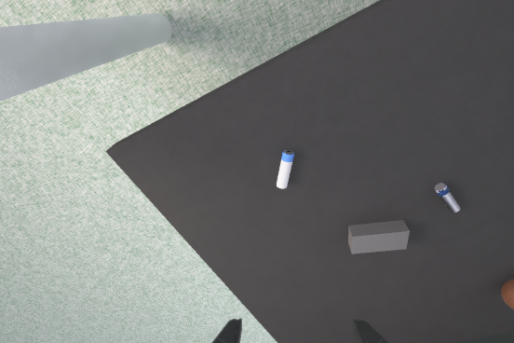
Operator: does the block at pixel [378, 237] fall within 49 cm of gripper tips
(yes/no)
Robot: Yes.
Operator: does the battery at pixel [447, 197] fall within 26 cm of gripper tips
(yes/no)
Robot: No.
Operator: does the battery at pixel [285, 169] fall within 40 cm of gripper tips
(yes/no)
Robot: Yes.
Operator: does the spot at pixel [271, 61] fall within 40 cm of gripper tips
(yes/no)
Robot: Yes.
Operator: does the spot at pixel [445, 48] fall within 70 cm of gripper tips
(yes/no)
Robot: Yes.
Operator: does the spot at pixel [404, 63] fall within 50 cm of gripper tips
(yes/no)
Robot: Yes.
